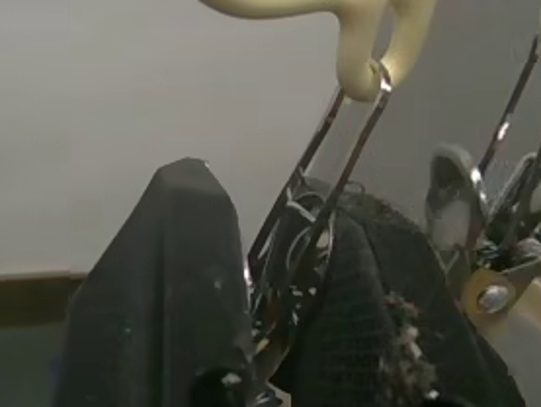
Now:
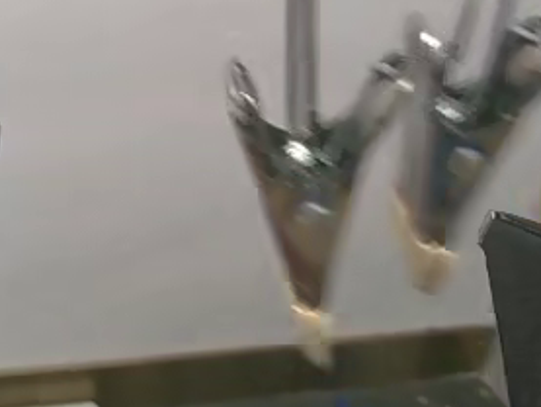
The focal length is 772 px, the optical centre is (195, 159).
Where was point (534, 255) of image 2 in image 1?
on the gripper
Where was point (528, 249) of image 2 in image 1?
on the gripper
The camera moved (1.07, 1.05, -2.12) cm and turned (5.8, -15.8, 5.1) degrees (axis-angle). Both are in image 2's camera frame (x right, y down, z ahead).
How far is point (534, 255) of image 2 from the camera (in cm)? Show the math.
Match in image 1: it moves with the camera, so can't triangulate
Estimated depth ~ 9.5 cm
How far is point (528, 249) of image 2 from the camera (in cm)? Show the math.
Match in image 1: it moves with the camera, so can't triangulate
Estimated depth ~ 9.7 cm
